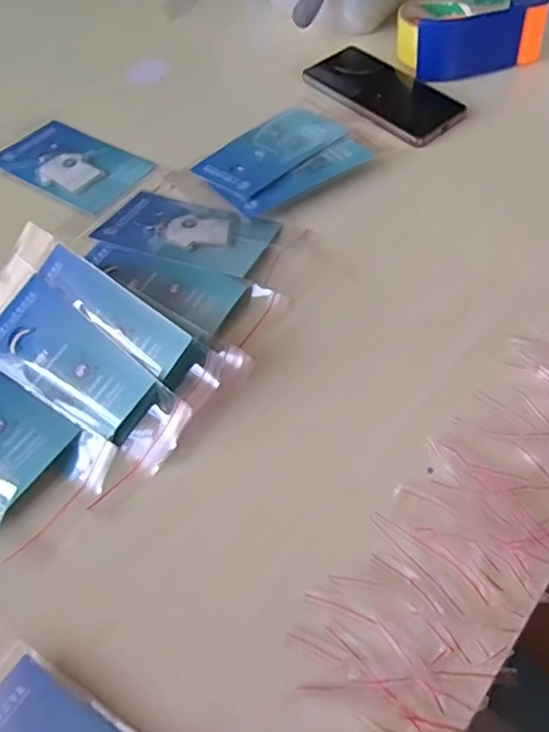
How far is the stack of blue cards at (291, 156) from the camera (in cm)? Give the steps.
Edges: (191, 170), (372, 152)
True size ≈ 16.7 cm
Apparent size = √((372 - 191)² + (170 - 152)²) = 182 px
Focal length ≈ 580 px
Distance from the camera = focal length × true size / apparent size = 580 × 16.7 / 182 = 53.2 cm
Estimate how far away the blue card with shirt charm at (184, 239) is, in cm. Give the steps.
Edges: (108, 218), (262, 254)
True size ≈ 12.9 cm
Apparent size = √((262 - 108)² + (254 - 218)²) = 158 px
Distance from the camera = focal length × true size / apparent size = 580 × 12.9 / 158 = 47.4 cm
